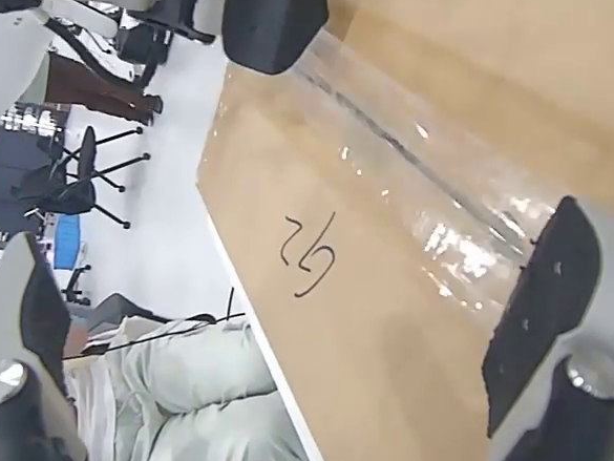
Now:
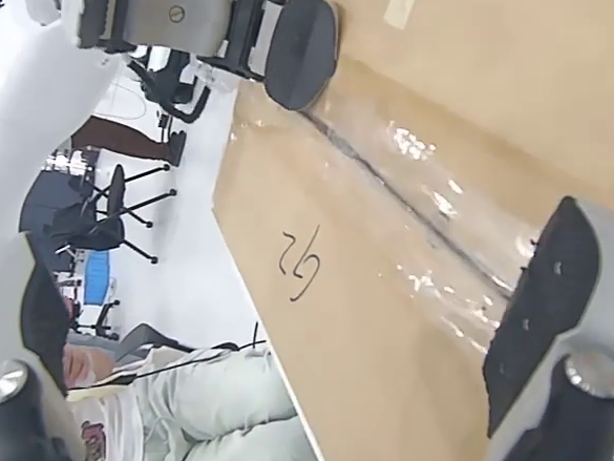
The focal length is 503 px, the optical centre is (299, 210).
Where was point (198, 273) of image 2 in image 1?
[173, 240]
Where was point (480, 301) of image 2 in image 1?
hidden
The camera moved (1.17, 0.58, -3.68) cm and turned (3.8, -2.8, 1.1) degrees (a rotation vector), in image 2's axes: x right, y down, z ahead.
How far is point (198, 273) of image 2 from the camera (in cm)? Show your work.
Match in image 1: (173, 240)
Lens distortion: small
Corrected for the turn = (173, 240) rotated by (-3.8, 2.8, -1.1) degrees = (199, 275)
Parallax in y = 275 - 273 = 2 px, too small to triangulate
Estimated depth: about 279.1 cm
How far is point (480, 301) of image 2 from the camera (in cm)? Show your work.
Match in image 1: hidden, so can't triangulate
Estimated depth: about 14.2 cm
